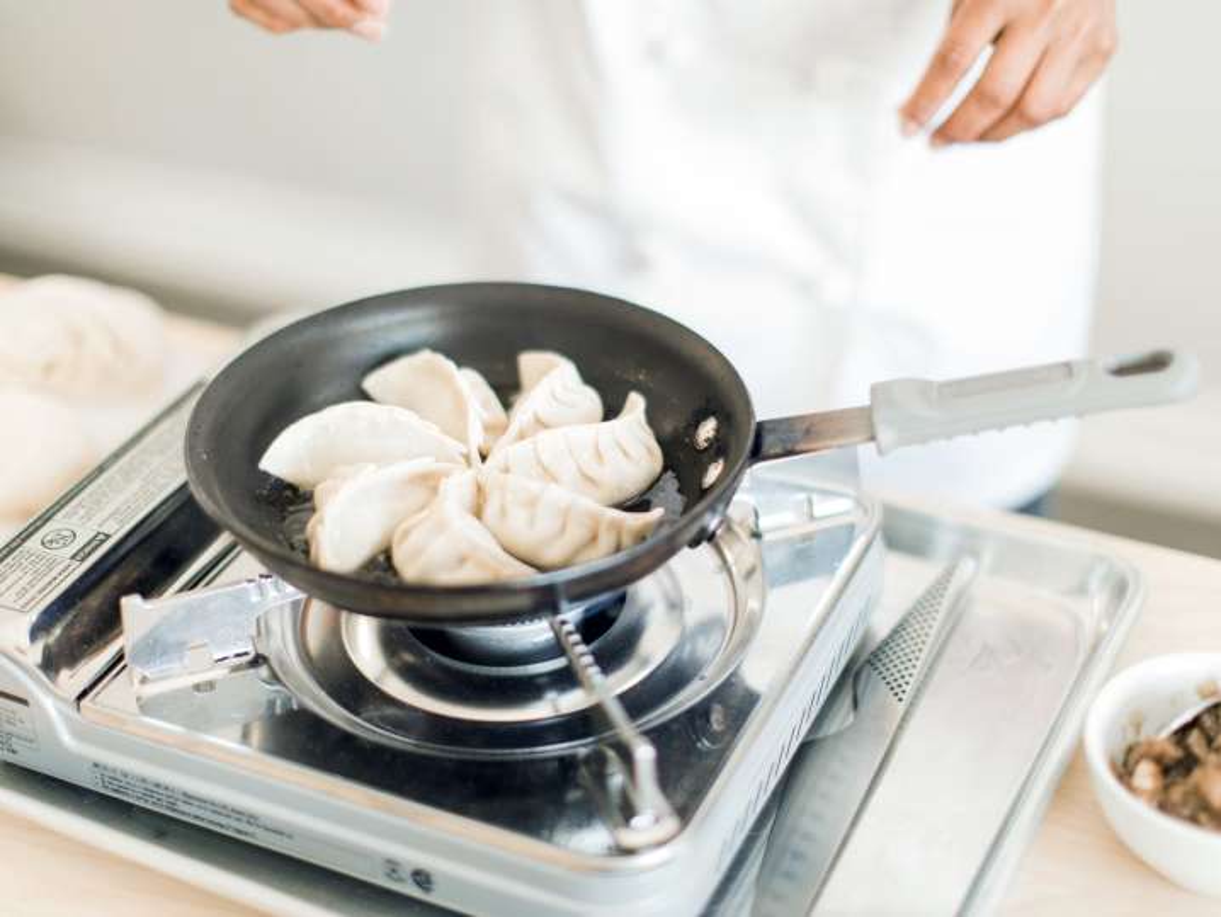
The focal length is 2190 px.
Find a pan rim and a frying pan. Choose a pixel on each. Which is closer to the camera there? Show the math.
Pan rim: pixel (505, 592), depth ~ 80.4 cm
Frying pan: pixel (614, 371), depth ~ 99.4 cm
Depths: 80.4 < 99.4
Closer: pan rim
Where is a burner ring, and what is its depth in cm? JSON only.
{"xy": [526, 693], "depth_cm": 89.7}
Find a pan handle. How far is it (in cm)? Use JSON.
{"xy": [983, 402], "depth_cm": 86.2}
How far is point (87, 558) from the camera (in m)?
0.953
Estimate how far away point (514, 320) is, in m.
1.013
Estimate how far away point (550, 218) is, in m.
1.255
